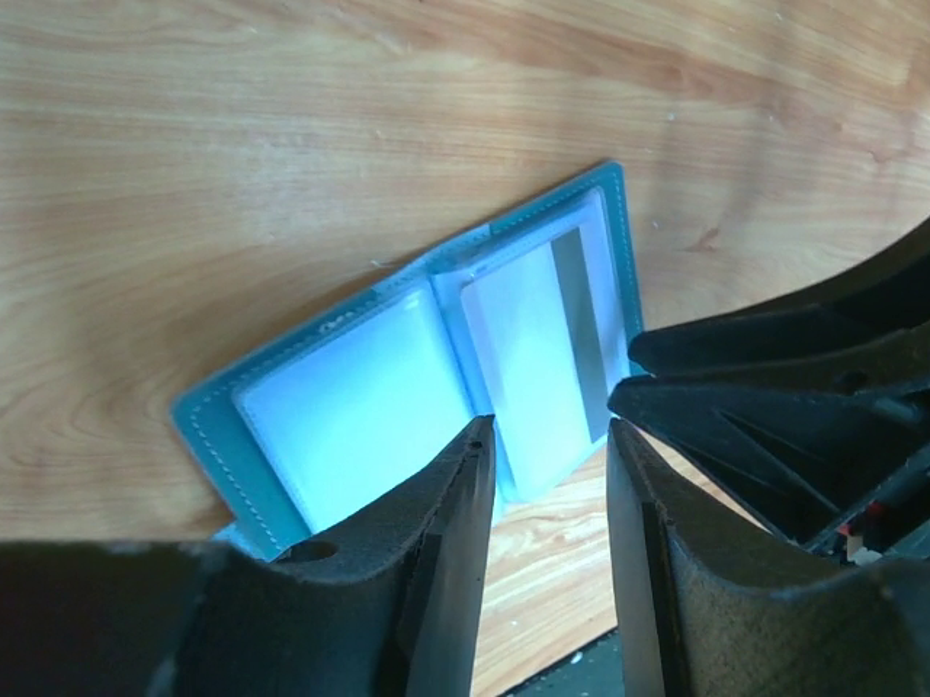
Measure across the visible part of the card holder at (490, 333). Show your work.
Physical size ~ 15.7 cm
Opposite edges: (227, 502), (638, 296)
Apparent size = sqrt((638 - 227)**2 + (502 - 296)**2) = 460 px
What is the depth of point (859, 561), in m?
0.194
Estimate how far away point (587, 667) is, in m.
0.319
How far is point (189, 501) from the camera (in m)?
0.162
